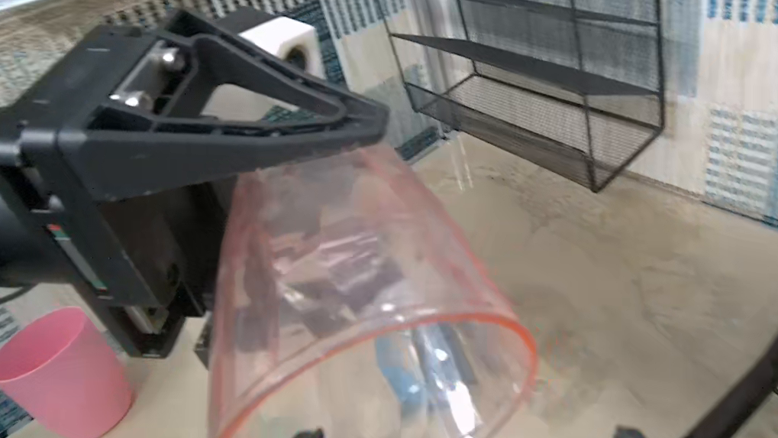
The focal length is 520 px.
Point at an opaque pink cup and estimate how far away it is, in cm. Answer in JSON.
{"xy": [55, 366], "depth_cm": 44.7}
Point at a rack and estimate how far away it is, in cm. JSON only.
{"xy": [508, 0], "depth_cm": 58.2}
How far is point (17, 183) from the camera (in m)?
0.15
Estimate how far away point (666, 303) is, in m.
0.49
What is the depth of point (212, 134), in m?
0.15
